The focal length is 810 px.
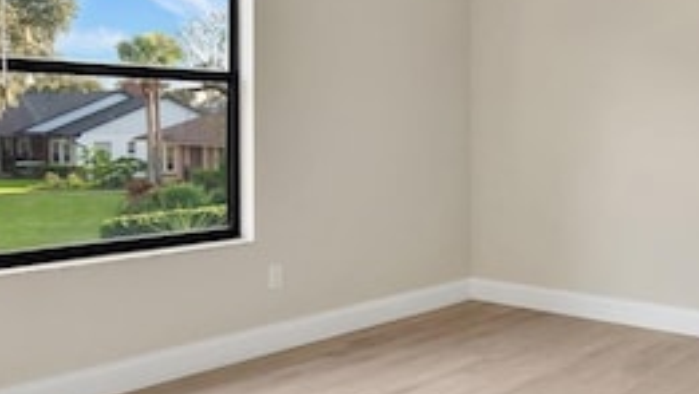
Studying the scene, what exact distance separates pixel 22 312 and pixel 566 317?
2857 millimetres

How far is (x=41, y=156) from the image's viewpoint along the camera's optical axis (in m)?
3.62

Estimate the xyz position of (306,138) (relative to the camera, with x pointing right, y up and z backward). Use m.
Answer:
(-0.20, 0.32, -4.37)

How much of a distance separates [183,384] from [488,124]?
8.16 ft

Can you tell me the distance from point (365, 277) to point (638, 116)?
180cm

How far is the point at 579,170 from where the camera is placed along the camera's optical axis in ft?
15.5

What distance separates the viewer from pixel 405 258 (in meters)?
4.93

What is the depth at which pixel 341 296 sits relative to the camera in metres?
4.59

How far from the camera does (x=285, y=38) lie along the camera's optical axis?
4.22 metres

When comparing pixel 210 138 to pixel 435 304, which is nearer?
pixel 210 138

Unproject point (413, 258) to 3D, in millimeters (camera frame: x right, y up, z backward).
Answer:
(411, -369, -4982)

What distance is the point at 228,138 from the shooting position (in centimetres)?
418

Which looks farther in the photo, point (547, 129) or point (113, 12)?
point (547, 129)

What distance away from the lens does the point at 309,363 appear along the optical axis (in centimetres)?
404

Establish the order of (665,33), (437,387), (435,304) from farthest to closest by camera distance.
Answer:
1. (435,304)
2. (665,33)
3. (437,387)

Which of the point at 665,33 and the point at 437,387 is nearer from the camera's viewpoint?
the point at 437,387

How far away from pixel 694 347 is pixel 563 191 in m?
1.23

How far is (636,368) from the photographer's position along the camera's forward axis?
3.71 metres

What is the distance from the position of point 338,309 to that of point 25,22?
2101mm

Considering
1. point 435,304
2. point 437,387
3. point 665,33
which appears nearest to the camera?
point 437,387

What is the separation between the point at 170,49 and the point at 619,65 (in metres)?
2.44

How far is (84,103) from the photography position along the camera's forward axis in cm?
371

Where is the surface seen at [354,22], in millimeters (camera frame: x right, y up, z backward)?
(45, 973, -4534)
